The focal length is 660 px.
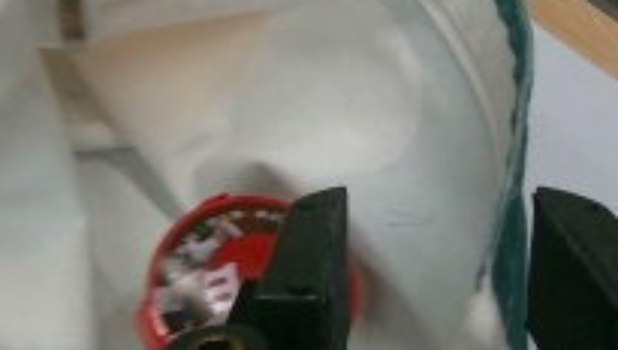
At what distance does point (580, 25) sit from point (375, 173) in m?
0.325

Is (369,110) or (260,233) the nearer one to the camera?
(260,233)

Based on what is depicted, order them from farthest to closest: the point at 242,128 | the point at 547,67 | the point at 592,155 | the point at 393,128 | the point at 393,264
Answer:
the point at 547,67 → the point at 592,155 → the point at 242,128 → the point at 393,128 → the point at 393,264

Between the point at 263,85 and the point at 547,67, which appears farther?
the point at 547,67

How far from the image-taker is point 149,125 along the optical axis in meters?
0.259

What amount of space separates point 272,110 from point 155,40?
0.048 meters

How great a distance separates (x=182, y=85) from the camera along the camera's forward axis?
0.256m

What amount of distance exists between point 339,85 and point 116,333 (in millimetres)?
119

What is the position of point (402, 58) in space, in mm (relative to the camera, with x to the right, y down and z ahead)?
(34, -42, 237)

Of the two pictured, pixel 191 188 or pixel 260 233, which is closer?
pixel 260 233

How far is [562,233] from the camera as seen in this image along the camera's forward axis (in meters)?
0.085

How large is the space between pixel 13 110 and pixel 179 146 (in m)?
0.057

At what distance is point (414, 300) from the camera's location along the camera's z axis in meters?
0.195

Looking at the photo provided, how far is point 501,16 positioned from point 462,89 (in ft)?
0.086

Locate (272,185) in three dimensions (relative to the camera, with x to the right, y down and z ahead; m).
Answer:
(-0.012, 0.004, 0.238)

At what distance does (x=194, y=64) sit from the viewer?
0.253m

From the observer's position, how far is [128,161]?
268 mm

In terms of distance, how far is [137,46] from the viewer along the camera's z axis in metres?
0.244

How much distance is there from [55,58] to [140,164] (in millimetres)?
51

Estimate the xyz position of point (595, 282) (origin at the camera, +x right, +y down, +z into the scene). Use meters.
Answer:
(0.034, 0.013, 0.074)

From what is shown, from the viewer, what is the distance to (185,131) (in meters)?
0.259

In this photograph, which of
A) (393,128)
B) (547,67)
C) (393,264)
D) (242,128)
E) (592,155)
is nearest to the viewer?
(393,264)

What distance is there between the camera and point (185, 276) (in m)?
0.197
